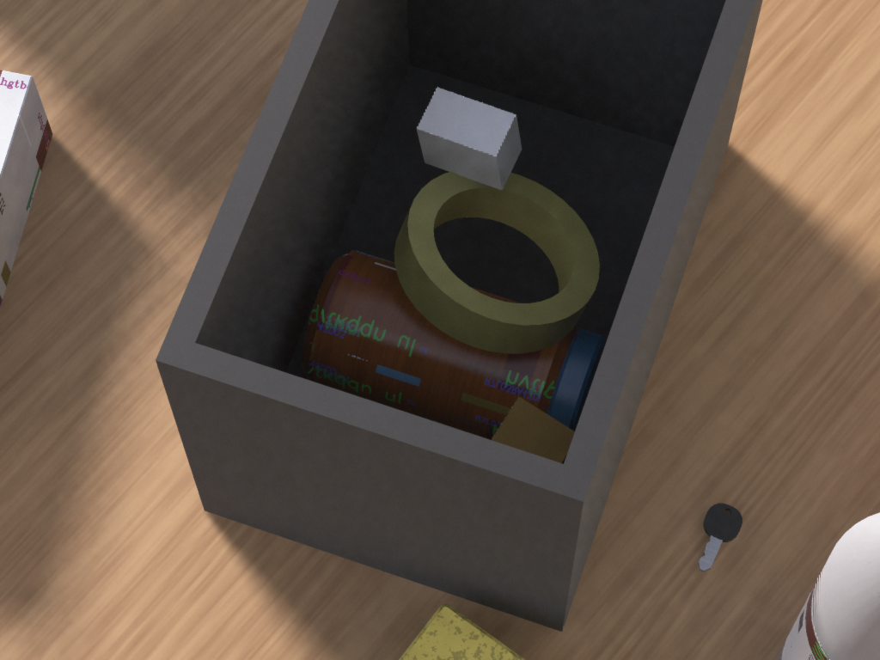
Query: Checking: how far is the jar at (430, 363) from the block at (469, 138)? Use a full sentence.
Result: Between the jar at (430, 363) and the block at (469, 138), the distance is 0.12 m.
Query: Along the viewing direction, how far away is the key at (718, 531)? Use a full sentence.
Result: The key at (718, 531) is at a depth of 1.24 m.
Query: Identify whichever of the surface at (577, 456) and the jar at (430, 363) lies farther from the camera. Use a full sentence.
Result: Measured from the camera, the farther of the surface at (577, 456) and the jar at (430, 363) is the jar at (430, 363).
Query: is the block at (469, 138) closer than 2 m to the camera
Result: Yes.
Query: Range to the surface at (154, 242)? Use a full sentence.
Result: In camera coordinates, the surface at (154, 242) has a depth of 1.31 m.
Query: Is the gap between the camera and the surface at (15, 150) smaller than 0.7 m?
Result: No.
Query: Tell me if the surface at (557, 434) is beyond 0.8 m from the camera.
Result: Yes.
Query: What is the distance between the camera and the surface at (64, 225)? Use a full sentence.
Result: The surface at (64, 225) has a depth from the camera of 1.31 m.
